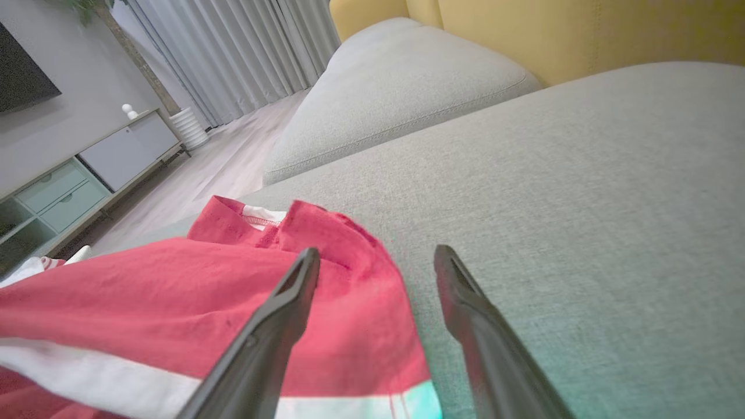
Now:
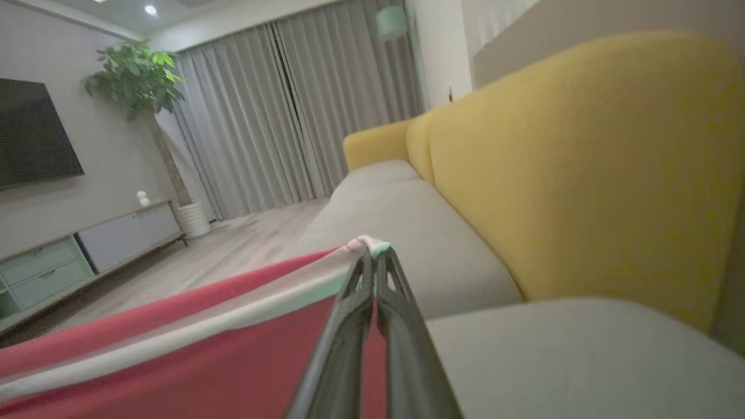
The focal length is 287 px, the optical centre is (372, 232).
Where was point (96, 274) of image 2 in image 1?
[113, 193]
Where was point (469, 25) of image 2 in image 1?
out of view
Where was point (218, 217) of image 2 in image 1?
[212, 125]
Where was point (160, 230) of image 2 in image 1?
[158, 141]
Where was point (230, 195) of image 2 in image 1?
[217, 97]
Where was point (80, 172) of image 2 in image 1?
[56, 92]
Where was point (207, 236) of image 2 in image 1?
[207, 144]
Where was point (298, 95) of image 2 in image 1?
out of view
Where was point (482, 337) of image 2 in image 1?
[515, 105]
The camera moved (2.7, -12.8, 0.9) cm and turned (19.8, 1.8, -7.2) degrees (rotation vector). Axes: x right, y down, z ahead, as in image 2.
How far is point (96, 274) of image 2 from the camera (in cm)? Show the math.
Same point in image 1: (113, 193)
Lens distortion: too large to triangulate
Depth by eye ≈ 190.4 cm
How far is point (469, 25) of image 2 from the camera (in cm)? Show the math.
Same point in image 1: out of view, so can't triangulate
Depth by eye ≈ 143.5 cm
